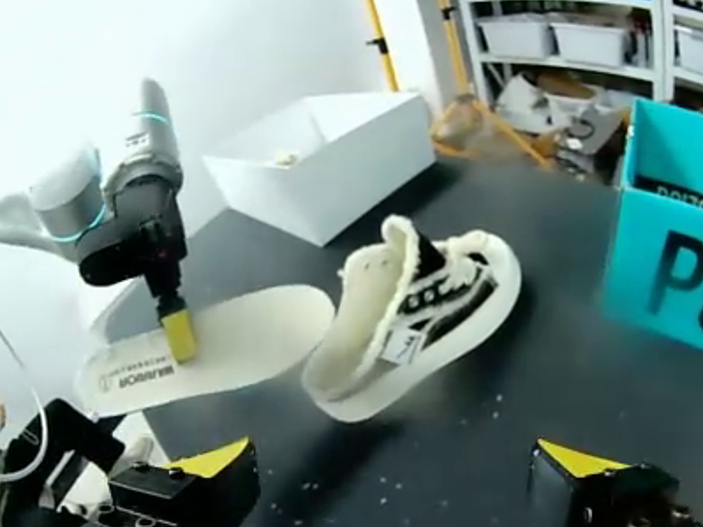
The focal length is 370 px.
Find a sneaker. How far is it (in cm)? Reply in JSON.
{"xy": [418, 314], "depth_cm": 32.2}
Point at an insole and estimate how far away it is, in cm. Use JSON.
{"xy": [228, 337], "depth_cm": 28.8}
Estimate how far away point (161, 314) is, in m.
0.26
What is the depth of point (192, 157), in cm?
132.9
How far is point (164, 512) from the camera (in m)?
0.06
